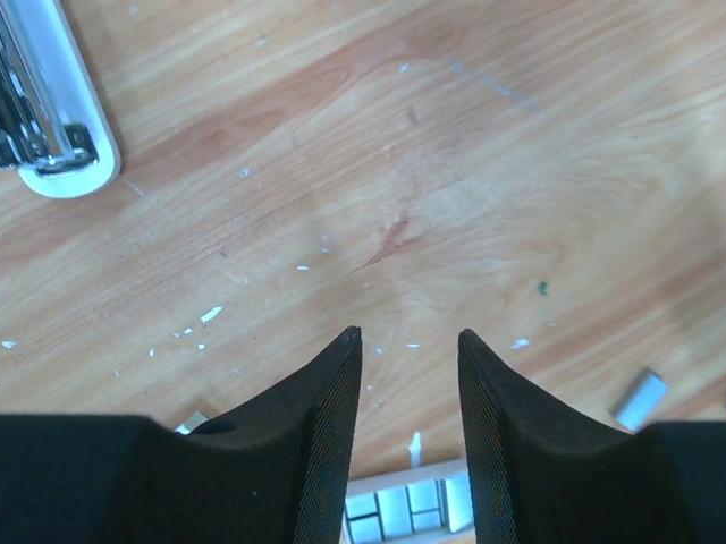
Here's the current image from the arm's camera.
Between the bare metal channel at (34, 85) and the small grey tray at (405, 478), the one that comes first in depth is the bare metal channel.
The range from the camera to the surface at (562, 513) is five centimetres.
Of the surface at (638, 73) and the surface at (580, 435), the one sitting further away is the surface at (638, 73).
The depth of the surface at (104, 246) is eighteen centimetres.
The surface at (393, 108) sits eighteen centimetres from the camera.
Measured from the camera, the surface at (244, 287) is nineteen centimetres away.
